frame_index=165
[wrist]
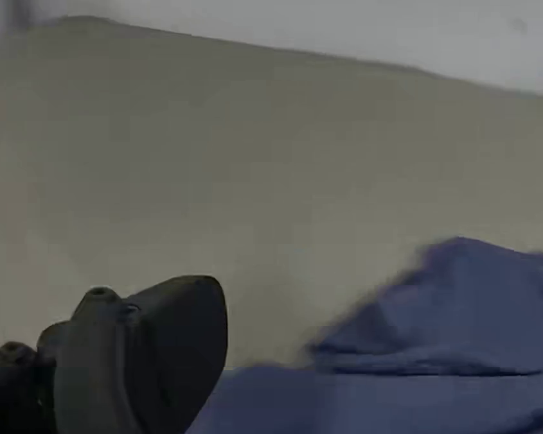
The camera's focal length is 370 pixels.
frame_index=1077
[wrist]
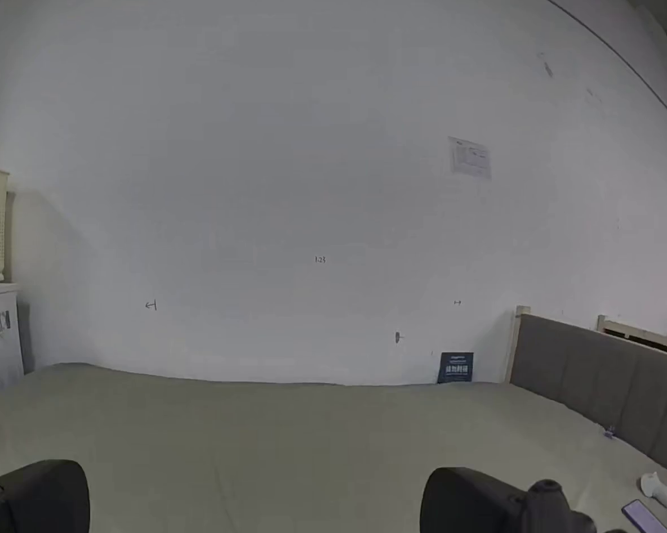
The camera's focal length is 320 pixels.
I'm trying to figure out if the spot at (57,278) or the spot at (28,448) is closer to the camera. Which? the spot at (28,448)
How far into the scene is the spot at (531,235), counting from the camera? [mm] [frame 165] 448 millimeters
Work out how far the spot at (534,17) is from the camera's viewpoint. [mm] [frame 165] 704 millimeters
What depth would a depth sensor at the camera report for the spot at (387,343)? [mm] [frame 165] 339 millimeters
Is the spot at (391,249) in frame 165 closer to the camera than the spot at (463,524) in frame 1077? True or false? false
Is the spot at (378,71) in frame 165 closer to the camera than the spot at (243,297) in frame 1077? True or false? true
